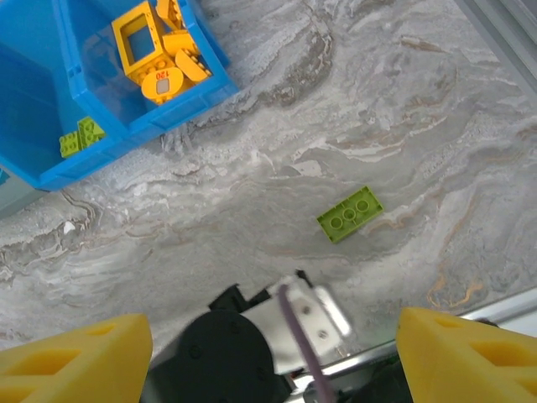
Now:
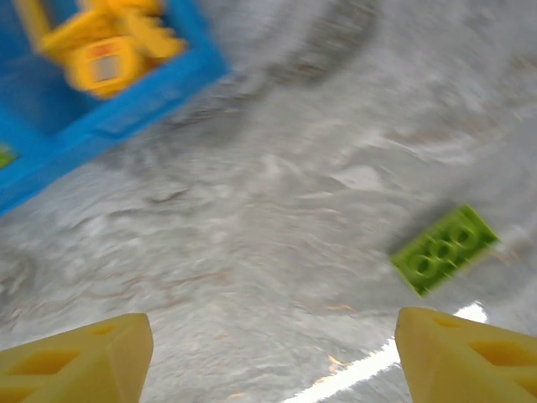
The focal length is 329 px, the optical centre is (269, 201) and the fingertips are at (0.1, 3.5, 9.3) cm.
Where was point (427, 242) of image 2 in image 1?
[341, 209]
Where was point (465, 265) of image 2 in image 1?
[361, 224]
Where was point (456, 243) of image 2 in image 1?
[358, 210]
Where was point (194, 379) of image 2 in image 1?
[188, 293]
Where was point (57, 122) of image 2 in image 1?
[129, 118]
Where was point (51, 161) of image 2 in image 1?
[123, 140]
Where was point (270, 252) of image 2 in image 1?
[247, 212]
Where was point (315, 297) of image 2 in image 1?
[271, 244]
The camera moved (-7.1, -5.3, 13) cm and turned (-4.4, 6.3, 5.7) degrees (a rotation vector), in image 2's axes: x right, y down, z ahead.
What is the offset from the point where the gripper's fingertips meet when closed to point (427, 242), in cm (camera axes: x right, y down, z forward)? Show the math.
Same point in image 1: (341, 209)
Lens distortion: small
Without the rotation = (341, 209) rotated by (4.4, -6.3, -5.7) degrees = (303, 179)
Parallax in x = 303 − 427 = -124 px
Pixels from centre = 303 − 269 = 34 px
Depth = (focal length × move right − pixels from centre × move ahead) / parallax = (329 × (-7.1) − 34 × 13) / (-124) = (-2335.9 − 442) / (-124) = -2777.9 / (-124) = 22.4 cm
Right of the camera = (x − centre x) × depth / focal length = (427 − 269) × 22.4 / 329 = 10.8 cm
Down from the camera = (y − centre y) × depth / focal length = (242 − 201) × 22.4 / 329 = 2.8 cm
Offset = (right, down, depth) − fingertips = (10.8, 2.8, 22.4) − (0.1, 3.5, 9.3) = (10.7, -0.7, 13.1) cm
Between the fingers? no
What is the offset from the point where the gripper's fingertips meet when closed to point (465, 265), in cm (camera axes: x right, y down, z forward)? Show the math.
Same point in image 1: (361, 224)
Lens distortion: small
Without the rotation = (361, 224) rotated by (4.4, -6.3, -5.7) degrees = (323, 191)
Parallax in x = 323 − 465 = -142 px
Pixels from centre = 323 − 269 = 54 px
Depth = (focal length × move right − pixels from centre × move ahead) / parallax = (329 × (-7.1) − 54 × 13) / (-142) = (-2335.9 − 702) / (-142) = -3037.9 / (-142) = 21.4 cm
Right of the camera ≈ 12.9 cm
Down from the camera ≈ 4.2 cm
Offset = (right, down, depth) − fingertips = (12.9, 4.2, 21.4) − (0.1, 3.5, 9.3) = (12.8, 0.7, 12.1) cm
Between the fingers? no
